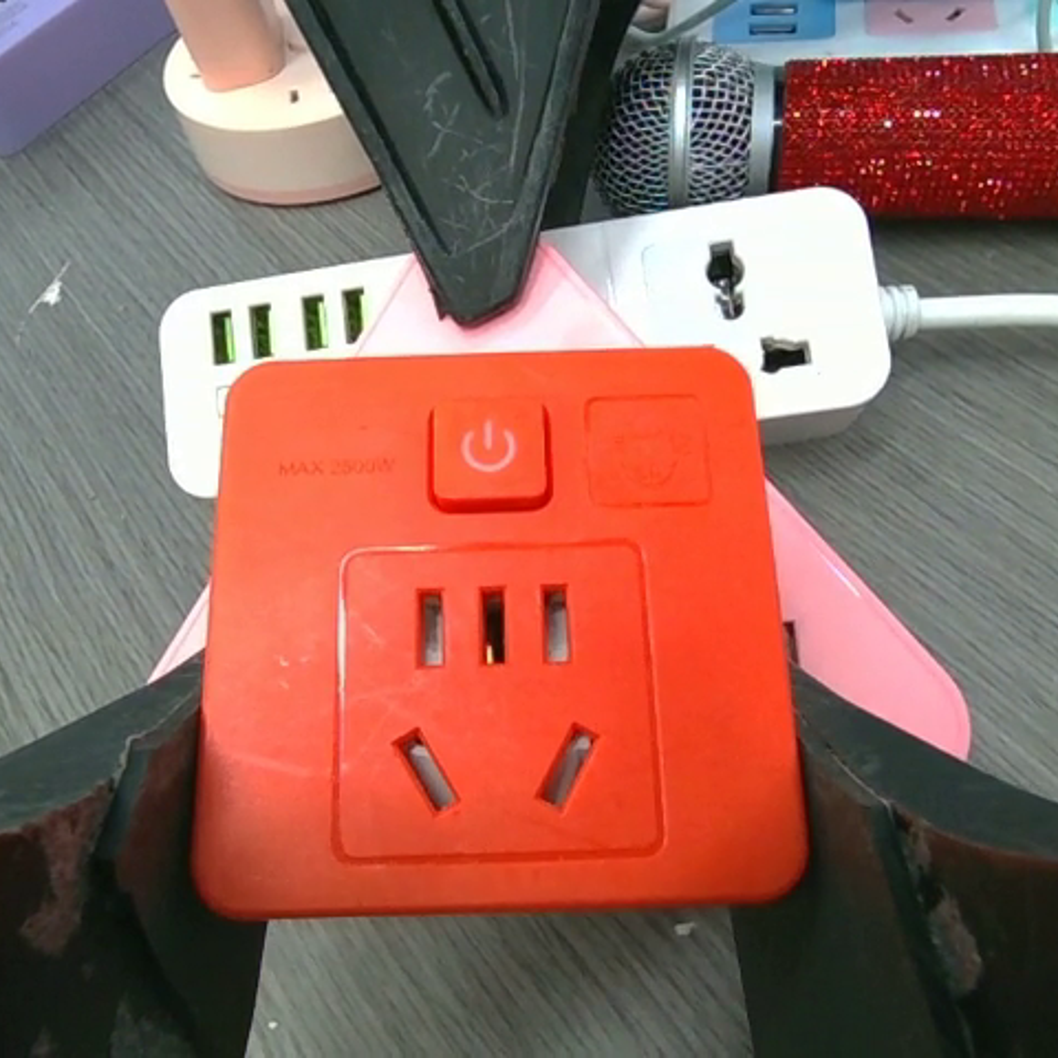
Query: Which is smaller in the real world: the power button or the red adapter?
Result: power button
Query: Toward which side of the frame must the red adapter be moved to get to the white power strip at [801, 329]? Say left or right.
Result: right
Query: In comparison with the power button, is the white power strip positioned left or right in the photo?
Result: right
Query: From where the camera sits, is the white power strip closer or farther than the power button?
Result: farther
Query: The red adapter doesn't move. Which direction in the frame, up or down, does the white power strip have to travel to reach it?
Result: down
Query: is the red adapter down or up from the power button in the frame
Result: down
